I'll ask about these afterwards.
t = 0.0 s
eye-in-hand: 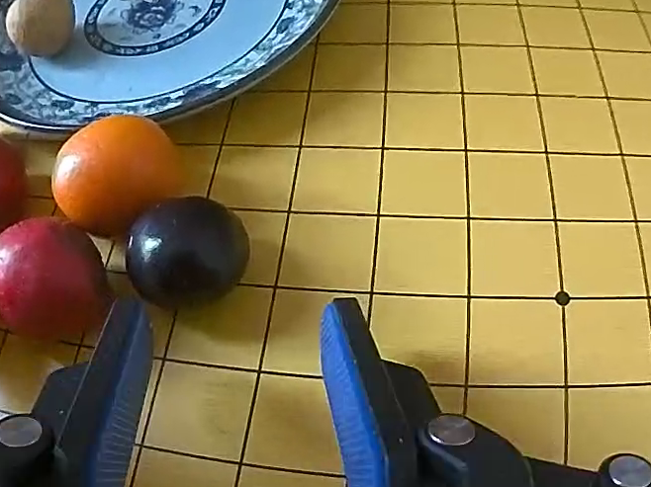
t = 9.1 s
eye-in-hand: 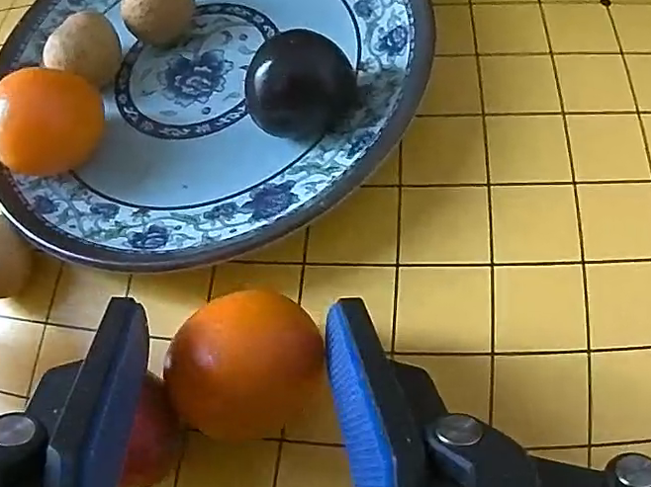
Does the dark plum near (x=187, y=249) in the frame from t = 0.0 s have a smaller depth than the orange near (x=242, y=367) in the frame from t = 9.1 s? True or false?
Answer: false
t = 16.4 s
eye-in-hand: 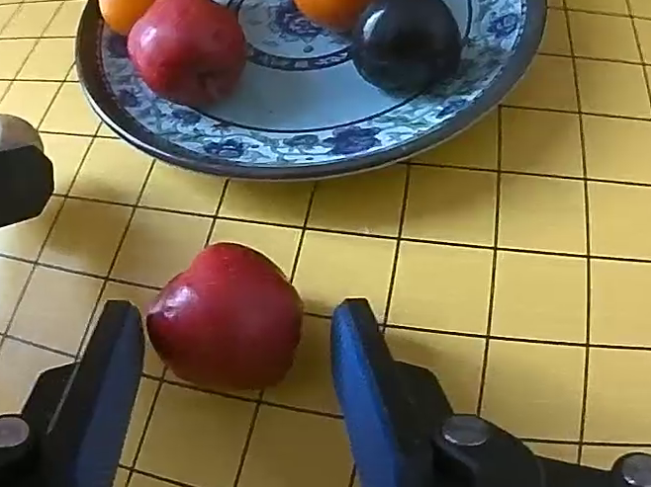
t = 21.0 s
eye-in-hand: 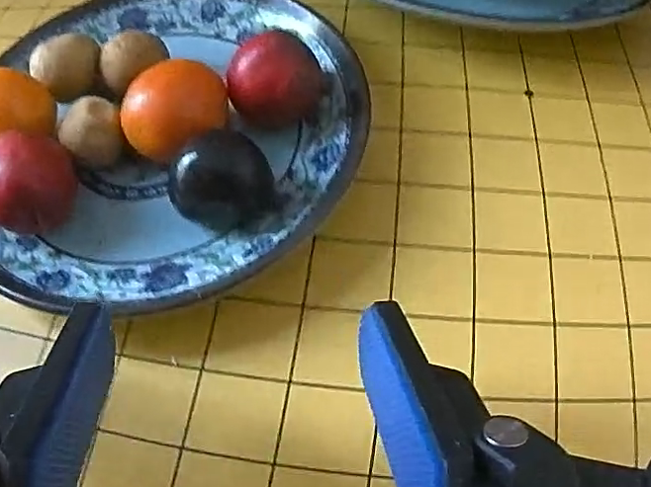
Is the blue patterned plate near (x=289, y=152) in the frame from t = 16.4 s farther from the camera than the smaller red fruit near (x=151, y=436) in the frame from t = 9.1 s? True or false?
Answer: true
